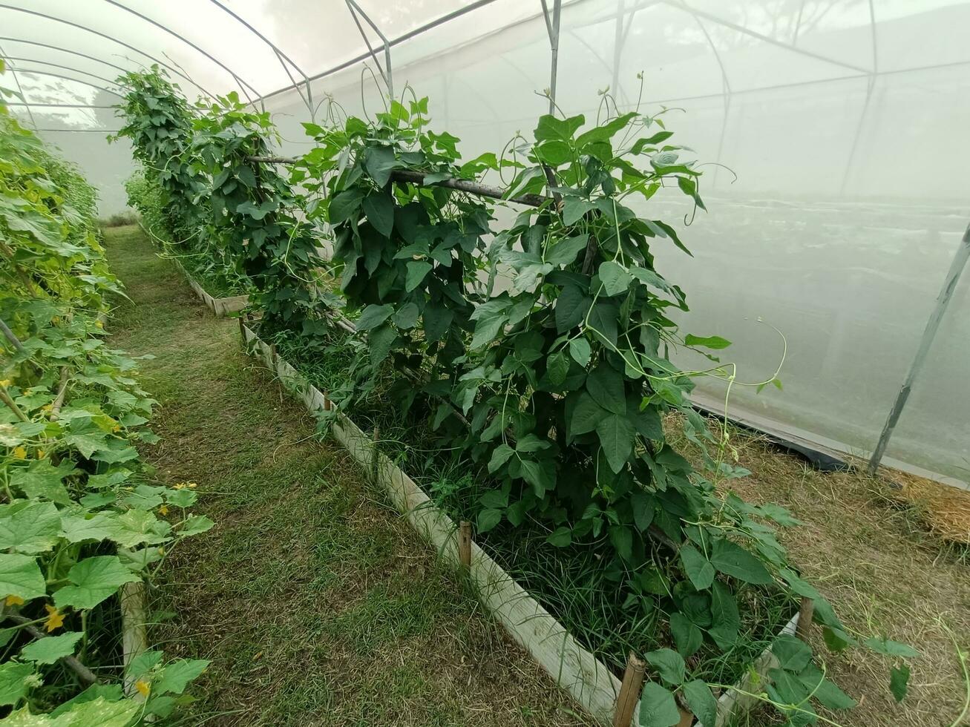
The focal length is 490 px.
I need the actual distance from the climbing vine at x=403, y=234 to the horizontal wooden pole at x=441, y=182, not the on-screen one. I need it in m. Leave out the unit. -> 0.49
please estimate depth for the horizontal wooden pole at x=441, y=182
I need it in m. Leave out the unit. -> 2.95
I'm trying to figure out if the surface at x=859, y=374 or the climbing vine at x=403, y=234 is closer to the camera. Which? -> climbing vine at x=403, y=234
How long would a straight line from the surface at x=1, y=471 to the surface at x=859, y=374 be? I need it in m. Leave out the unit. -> 5.71
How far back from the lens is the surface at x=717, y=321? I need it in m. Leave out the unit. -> 4.74
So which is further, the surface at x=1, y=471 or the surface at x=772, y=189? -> surface at x=772, y=189
